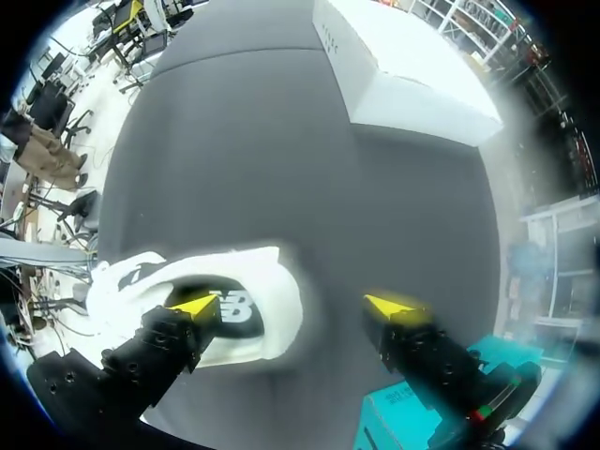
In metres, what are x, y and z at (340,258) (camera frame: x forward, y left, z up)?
(0.209, -0.050, -0.034)

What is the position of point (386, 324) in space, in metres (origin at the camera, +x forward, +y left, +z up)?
(0.074, -0.041, -0.044)

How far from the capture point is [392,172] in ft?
0.742

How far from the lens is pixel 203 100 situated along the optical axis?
0.234 m

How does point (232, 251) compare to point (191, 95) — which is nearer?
point (232, 251)

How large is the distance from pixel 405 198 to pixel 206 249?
9.71 inches

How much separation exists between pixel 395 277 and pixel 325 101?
251 mm

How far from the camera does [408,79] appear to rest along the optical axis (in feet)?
0.462

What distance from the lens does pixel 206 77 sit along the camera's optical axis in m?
0.243

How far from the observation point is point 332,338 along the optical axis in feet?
0.641

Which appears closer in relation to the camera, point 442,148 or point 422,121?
point 422,121

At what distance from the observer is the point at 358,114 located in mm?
219

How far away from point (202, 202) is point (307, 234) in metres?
0.127

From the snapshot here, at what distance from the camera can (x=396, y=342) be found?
0.064 m

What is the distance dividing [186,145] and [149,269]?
0.168m

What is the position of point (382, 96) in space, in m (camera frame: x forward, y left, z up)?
(0.176, -0.102, 0.152)

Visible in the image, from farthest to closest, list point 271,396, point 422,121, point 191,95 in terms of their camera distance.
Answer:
point 191,95
point 422,121
point 271,396

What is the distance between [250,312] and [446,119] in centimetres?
35.0

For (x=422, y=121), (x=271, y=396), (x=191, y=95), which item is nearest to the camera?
(x=271, y=396)

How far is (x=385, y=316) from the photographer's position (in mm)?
76

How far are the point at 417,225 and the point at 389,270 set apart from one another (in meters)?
0.071

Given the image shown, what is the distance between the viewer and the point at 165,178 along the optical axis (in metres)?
0.214

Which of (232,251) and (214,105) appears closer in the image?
(232,251)
